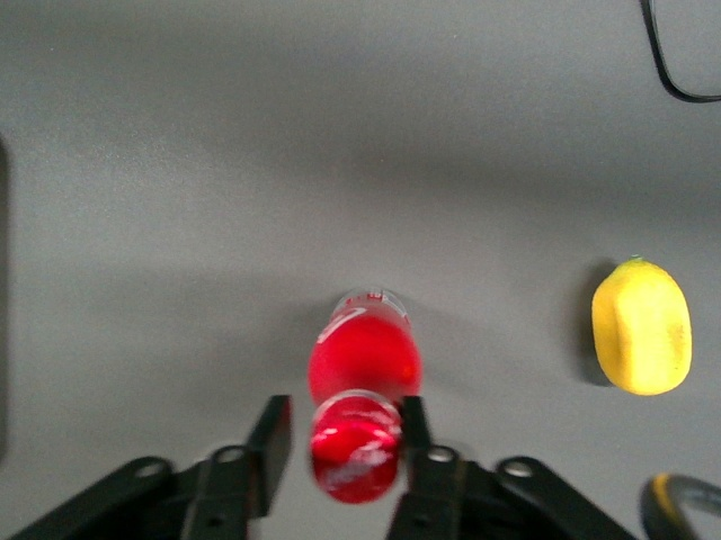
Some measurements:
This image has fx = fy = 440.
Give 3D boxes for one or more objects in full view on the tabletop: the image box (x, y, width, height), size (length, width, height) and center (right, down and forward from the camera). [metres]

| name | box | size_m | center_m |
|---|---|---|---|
| yellow lemon | [591, 258, 101, 138] | [0.079, 0.043, 0.044] | [0.173, 0.033, 0.272] |

